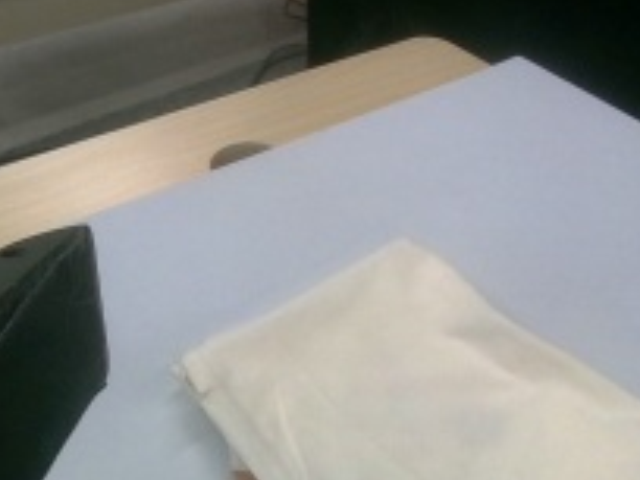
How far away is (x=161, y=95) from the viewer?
5.558ft

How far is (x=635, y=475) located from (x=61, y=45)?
1882 mm

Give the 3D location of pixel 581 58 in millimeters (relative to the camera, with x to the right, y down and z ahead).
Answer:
(458, -318, 1154)

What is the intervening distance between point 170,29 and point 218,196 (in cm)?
168.6

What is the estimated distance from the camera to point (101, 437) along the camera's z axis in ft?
0.925

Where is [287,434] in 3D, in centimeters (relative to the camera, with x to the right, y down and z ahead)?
(-1.3, 7.6, 27.2)

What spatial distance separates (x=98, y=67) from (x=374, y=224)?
1.577m

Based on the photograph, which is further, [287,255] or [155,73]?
[155,73]

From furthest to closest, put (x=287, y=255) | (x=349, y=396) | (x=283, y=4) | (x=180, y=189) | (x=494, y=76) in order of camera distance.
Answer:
(x=283, y=4)
(x=494, y=76)
(x=180, y=189)
(x=287, y=255)
(x=349, y=396)

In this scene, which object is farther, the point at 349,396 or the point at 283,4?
the point at 283,4

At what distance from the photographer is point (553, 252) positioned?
369mm

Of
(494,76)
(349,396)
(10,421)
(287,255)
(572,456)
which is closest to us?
(10,421)

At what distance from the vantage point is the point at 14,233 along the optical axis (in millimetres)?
393

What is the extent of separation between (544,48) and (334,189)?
3.154 ft

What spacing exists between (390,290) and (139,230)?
5.52 inches

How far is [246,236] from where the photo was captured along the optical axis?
0.370 m

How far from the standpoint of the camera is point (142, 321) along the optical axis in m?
0.325

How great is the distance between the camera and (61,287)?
8.5 cm

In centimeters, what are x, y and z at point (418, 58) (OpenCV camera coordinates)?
(8.3, -15.3, 56.1)

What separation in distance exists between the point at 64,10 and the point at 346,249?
4.138ft

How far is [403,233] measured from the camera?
376 mm

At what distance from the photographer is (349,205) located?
0.393m

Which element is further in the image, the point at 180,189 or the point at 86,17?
the point at 86,17
